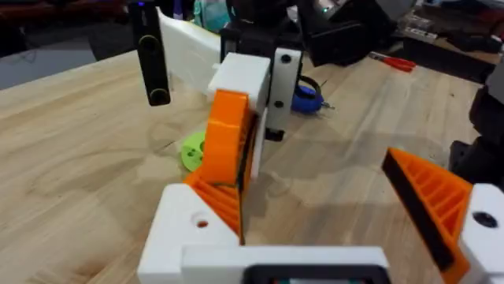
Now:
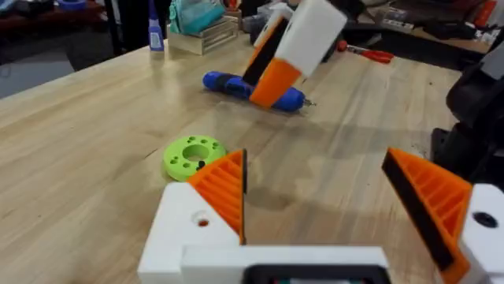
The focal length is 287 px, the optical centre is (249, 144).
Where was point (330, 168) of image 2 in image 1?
[345, 172]
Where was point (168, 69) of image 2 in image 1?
hidden
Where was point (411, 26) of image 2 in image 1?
[434, 36]
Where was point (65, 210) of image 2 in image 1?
[85, 192]
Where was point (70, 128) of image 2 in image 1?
[92, 114]
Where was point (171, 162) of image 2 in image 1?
[188, 154]
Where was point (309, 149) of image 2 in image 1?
[325, 152]
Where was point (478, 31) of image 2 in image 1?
[503, 46]
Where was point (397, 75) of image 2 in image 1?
[418, 84]
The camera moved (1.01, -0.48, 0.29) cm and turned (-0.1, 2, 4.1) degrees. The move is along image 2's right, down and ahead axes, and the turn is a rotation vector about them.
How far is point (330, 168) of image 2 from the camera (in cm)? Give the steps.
In image 1: (345, 172)
Lens distortion: small
With the camera's turn undone = (345, 172) rotated by (0.1, -2, -4.1) degrees = (336, 165)
Shift in x = 336 - 330 = 6 px, too small to triangulate
Depth by eye ~ 44.0 cm
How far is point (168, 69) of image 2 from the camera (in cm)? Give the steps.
In image 1: hidden, so can't triangulate
Depth by eye ~ 66.9 cm
